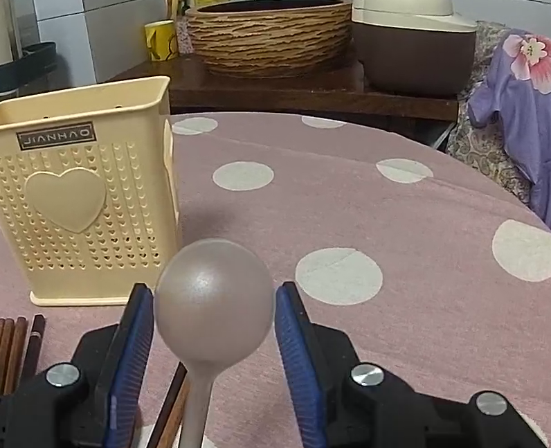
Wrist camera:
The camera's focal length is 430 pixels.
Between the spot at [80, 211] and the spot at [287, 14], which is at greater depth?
The spot at [287, 14].
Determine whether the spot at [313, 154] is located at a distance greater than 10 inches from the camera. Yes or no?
Yes.
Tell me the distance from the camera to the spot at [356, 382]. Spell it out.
Three inches.
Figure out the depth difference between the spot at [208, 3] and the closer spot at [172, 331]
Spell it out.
Thirty-seven inches.
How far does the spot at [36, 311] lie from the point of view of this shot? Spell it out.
Twelve inches.
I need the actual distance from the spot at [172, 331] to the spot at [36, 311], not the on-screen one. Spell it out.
Ten inches.
